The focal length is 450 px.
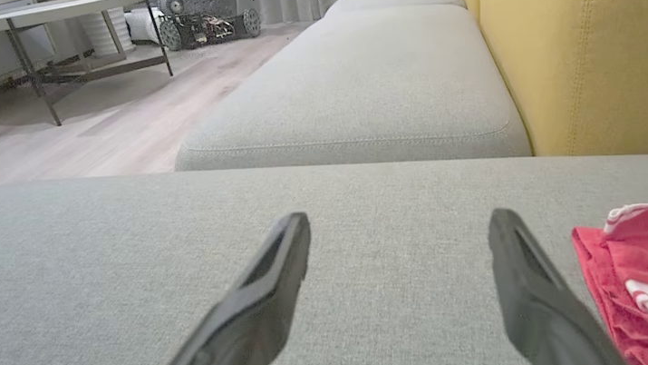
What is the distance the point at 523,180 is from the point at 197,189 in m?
0.336

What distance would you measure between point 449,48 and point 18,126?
210.8cm

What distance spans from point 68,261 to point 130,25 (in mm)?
3656

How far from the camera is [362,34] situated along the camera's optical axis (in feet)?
3.692

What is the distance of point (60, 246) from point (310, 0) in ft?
12.066

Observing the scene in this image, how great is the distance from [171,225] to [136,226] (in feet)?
0.118

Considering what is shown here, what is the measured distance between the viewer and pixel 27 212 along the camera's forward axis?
1.727 ft

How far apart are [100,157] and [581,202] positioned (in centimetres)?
170.1

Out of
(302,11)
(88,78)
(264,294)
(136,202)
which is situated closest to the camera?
(264,294)

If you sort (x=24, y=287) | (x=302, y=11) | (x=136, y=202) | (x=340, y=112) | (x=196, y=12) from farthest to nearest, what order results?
(x=302, y=11)
(x=196, y=12)
(x=340, y=112)
(x=136, y=202)
(x=24, y=287)

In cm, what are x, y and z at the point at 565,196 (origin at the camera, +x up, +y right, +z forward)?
(-1.2, 21.0, 36.2)

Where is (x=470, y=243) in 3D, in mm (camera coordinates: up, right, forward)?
(-46, 109, 322)

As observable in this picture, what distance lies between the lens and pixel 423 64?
82.6 centimetres

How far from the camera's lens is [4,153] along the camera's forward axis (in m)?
1.925

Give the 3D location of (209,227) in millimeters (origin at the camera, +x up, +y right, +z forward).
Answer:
(-40, -99, 412)

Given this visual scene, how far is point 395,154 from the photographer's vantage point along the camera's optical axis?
63.8 cm

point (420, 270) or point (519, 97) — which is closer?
point (420, 270)

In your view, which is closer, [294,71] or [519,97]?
[519,97]

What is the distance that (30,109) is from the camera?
2.482m

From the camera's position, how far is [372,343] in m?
0.263

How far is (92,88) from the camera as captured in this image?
2697 millimetres

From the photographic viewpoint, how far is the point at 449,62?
2.773 ft
